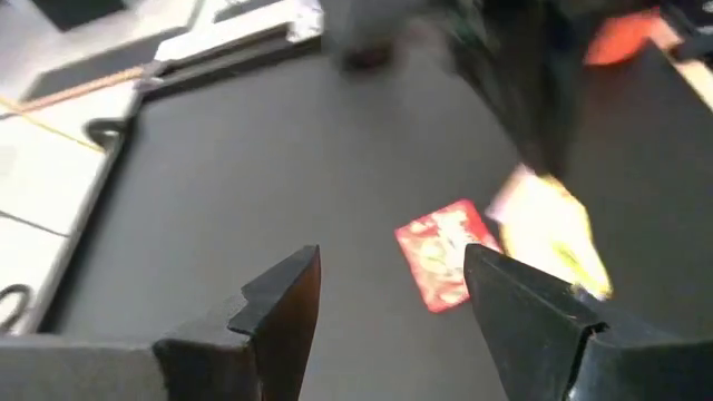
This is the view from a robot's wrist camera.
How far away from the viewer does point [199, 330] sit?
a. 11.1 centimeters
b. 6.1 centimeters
b. 6.1 centimeters
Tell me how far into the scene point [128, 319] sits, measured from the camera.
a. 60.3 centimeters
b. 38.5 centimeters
b. 38.5 centimeters
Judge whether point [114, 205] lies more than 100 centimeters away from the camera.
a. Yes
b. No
b. No
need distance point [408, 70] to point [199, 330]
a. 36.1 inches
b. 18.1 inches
b. 18.1 inches
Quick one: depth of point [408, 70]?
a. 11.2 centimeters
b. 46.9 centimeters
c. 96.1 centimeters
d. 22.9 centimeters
b. 46.9 centimeters
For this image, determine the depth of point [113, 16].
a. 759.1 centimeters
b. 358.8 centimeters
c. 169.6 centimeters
b. 358.8 centimeters
